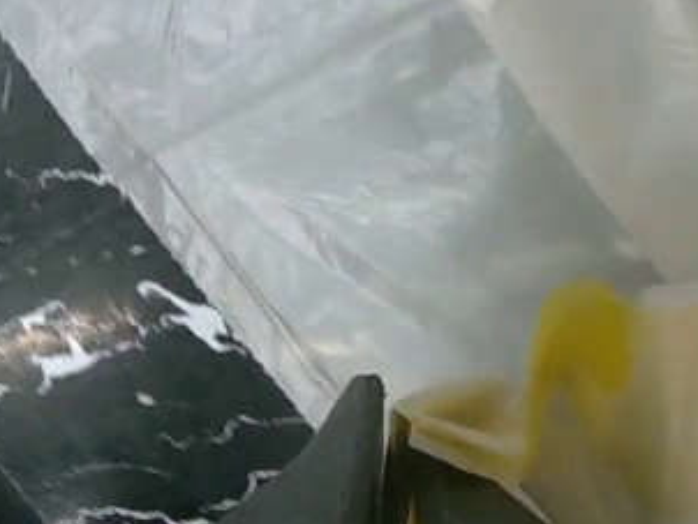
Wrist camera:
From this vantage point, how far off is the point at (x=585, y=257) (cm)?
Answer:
The camera is 16.8 cm from the point at (x=585, y=257).
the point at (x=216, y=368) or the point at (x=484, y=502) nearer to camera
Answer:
The point at (x=484, y=502), by the look of it.
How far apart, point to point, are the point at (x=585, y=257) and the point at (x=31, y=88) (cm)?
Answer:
Somewhere around 11.0 cm.
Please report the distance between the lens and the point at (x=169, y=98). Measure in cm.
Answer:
About 17.1 cm from the camera.
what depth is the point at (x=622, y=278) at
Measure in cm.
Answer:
Maybe 16.9 cm.
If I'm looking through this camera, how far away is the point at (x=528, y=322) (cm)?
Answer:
I'd say 17.9 cm.
